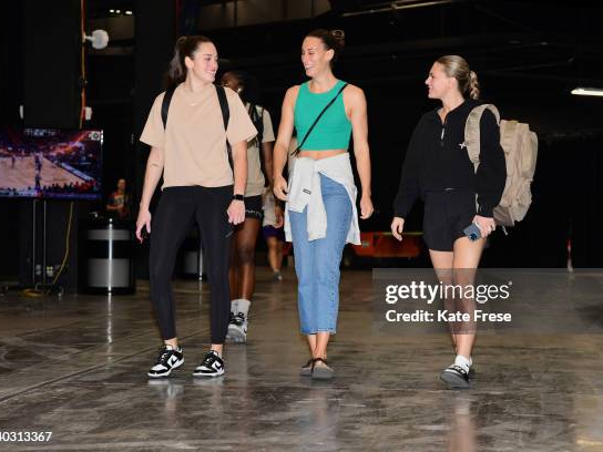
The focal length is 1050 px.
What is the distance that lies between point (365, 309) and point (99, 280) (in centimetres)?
300

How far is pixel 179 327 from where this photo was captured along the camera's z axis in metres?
7.57

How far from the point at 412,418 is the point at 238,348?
237cm

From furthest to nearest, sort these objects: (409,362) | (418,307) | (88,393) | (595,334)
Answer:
(418,307), (595,334), (409,362), (88,393)

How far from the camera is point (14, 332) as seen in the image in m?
7.17

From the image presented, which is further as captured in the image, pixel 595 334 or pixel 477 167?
pixel 595 334

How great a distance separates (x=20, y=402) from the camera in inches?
172

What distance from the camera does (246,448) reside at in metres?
3.51

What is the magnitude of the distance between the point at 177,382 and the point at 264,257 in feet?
55.8

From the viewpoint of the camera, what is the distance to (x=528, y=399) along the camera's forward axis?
4.52 meters

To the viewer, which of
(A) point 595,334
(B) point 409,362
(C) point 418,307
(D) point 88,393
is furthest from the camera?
(C) point 418,307

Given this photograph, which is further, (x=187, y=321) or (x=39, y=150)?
(x=39, y=150)

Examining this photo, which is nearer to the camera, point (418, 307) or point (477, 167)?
point (477, 167)

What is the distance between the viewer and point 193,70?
5.14 meters

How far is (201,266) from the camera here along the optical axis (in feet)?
45.0

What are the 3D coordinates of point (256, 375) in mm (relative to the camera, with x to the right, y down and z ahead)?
(-222, 738, 5178)

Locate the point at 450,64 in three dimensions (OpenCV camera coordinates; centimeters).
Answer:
(73, -78, 508)

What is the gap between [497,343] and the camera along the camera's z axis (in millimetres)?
6688

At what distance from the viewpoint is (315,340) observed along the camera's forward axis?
5203mm

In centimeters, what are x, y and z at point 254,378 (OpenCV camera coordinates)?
(-23, 74, 506)

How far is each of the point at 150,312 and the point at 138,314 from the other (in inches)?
5.0

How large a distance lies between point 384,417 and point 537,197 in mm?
18168

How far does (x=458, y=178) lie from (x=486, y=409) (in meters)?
1.19
